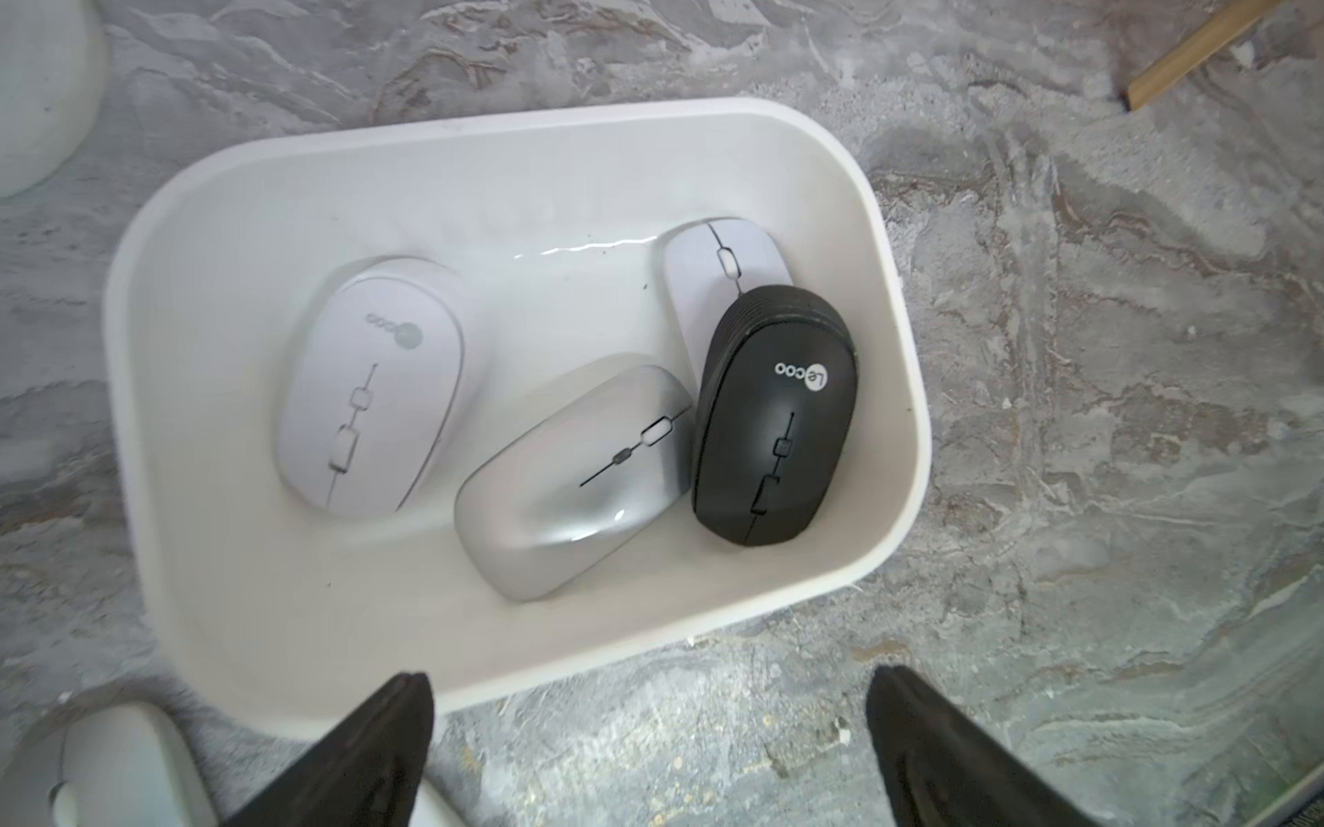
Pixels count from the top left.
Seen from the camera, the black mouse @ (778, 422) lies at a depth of 17 centimeters.
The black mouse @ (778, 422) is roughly 6 centimeters across.
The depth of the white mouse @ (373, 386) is 17 centimeters.
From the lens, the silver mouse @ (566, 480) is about 20 centimeters away.
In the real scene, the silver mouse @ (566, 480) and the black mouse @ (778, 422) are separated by 9 centimeters, point to point.
